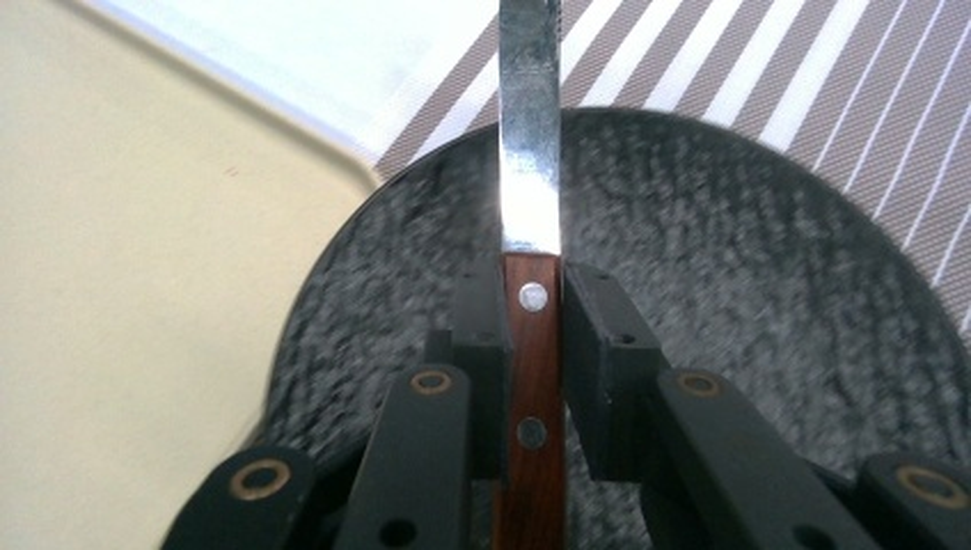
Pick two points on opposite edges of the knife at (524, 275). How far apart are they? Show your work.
Physical span ≈ 1.1 cm
Endpoints: (504, 275), (559, 275)
Span in the image = 559 − 504 = 55 px
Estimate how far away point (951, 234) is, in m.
0.18
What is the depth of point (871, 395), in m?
0.15
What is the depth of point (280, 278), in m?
0.19
